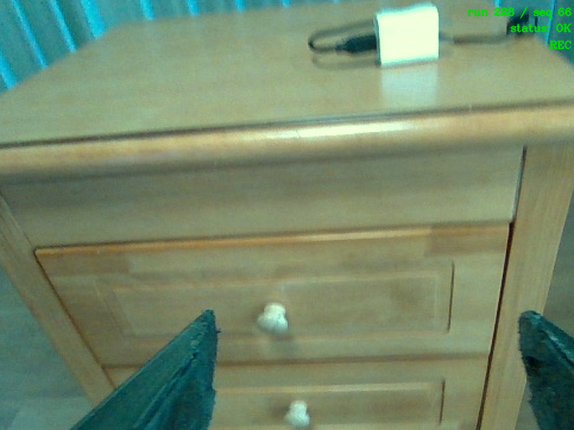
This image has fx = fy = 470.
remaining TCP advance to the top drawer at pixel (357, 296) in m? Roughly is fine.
roughly 0.23 meters
